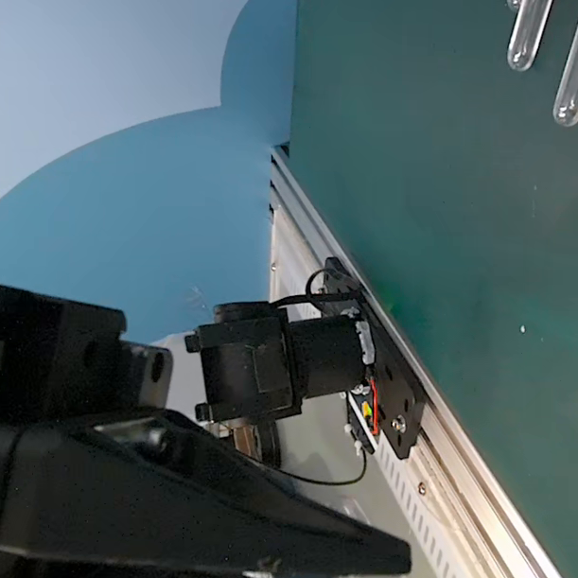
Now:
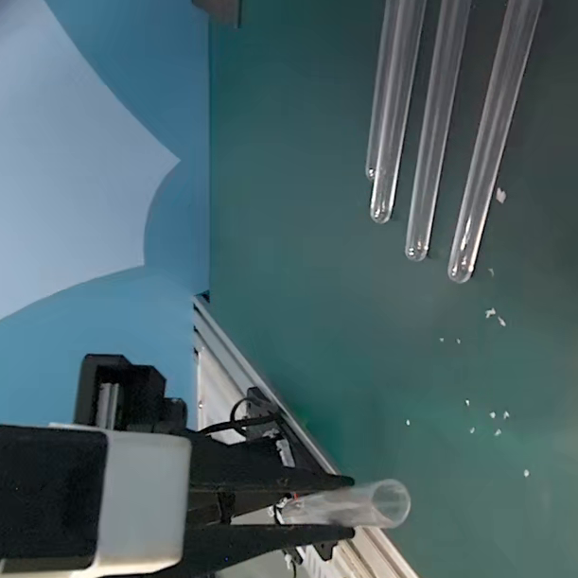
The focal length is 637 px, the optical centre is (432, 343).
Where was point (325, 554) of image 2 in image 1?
[401, 452]
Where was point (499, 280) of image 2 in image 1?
out of view
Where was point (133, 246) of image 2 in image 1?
[206, 83]
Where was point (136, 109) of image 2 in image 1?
out of view
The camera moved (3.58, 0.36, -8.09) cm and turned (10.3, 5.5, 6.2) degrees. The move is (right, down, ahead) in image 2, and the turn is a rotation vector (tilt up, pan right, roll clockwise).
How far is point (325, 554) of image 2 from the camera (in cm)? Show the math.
Match in image 1: (401, 452)
Lens distortion: small, but non-square pixels can throw off triangulation
Estimated depth ~ 55.7 cm
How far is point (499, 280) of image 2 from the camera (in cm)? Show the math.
Match in image 1: out of view, so can't triangulate
Estimated depth ~ 34.5 cm
